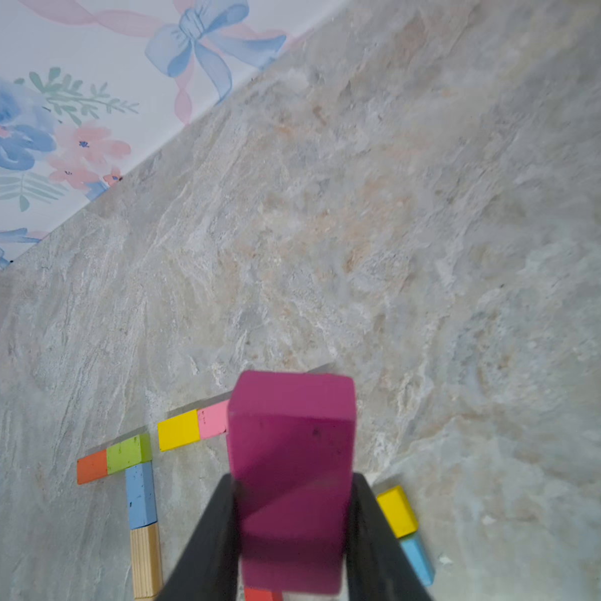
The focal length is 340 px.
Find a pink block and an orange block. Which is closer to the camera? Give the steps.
Pink block: at (290, 411), depth ~ 7.3 cm
Orange block: at (93, 466), depth ~ 41.9 cm
Depths: 7.3 < 41.9
Closer to the camera: pink block
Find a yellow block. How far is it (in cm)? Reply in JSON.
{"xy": [393, 502], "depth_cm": 25.9}
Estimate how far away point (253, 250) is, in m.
0.39
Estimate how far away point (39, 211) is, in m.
0.60
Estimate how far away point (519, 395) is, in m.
0.25
